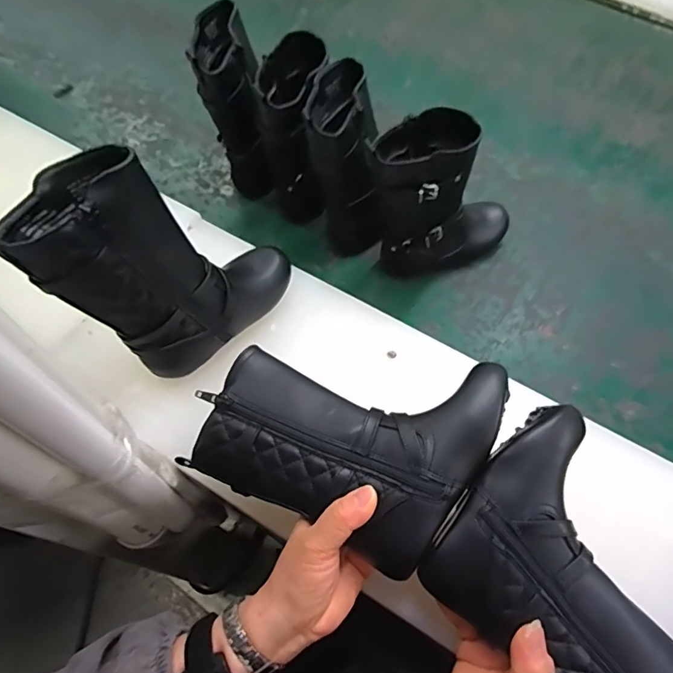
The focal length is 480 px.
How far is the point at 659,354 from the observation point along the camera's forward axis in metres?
0.518

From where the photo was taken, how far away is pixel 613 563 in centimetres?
37.5

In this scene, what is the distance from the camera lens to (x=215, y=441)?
36.2 cm

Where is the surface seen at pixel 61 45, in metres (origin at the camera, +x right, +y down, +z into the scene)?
(-0.442, -0.470, 0.880)

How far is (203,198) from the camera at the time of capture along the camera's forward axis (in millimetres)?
674

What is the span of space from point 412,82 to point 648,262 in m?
0.471

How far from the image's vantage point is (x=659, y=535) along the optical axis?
377 mm

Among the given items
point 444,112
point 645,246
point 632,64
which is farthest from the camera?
point 632,64

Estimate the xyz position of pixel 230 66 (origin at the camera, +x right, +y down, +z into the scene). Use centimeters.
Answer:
(-10.3, -26.9, 52.3)

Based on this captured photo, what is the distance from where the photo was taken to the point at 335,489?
32.4 centimetres

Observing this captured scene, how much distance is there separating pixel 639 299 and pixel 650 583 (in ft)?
1.104

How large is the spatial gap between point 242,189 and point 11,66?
478 mm

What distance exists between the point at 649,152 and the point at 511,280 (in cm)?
34.9

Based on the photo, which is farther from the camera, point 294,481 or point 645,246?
point 645,246

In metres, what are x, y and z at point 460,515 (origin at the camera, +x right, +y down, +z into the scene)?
(0.084, 0.121, 0.306)

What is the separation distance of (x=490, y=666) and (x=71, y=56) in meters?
1.019

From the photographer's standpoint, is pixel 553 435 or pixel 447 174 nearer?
pixel 553 435

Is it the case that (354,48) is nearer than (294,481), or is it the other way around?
(294,481)

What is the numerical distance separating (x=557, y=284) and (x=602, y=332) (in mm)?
81

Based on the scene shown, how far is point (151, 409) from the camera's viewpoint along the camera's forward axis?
456mm

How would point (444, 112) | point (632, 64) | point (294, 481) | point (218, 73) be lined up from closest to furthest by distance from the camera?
point (294, 481), point (444, 112), point (218, 73), point (632, 64)

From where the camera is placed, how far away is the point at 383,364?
0.479m

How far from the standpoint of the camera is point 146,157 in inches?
28.20
